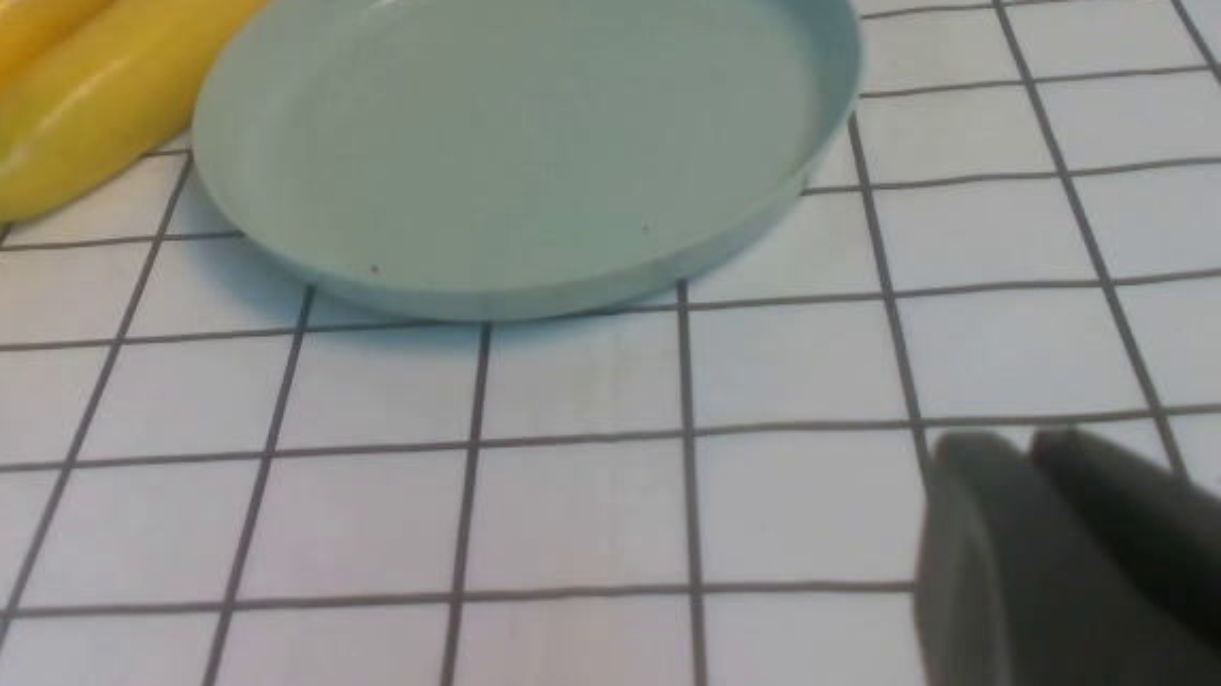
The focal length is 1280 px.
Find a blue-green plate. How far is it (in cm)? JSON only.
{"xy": [540, 96], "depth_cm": 37.8}
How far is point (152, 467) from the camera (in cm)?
29.7
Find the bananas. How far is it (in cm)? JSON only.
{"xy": [116, 41], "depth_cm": 37.3}
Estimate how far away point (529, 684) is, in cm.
24.6
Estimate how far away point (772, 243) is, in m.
0.325
